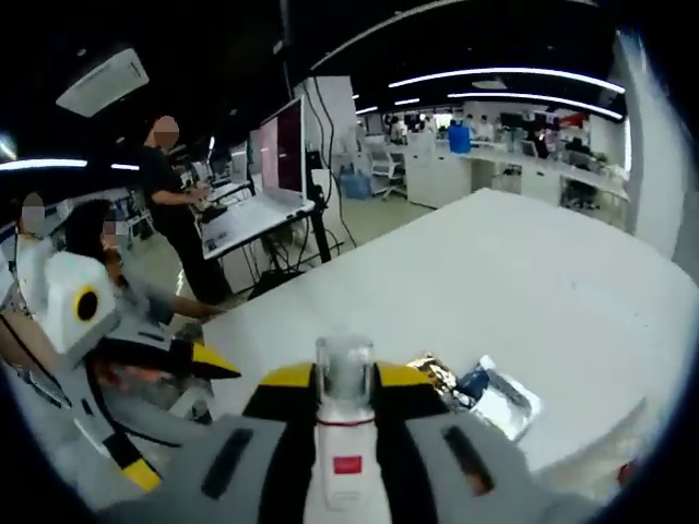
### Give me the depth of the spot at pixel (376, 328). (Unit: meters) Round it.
~0.34 m

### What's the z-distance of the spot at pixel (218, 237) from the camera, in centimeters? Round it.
~46 cm

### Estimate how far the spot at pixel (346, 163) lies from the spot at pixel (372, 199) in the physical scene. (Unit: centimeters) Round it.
~96 cm

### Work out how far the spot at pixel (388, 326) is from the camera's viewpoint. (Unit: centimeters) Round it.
~33 cm

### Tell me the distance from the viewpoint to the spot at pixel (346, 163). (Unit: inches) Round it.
~152 in

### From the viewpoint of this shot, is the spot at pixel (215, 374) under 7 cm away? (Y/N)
N

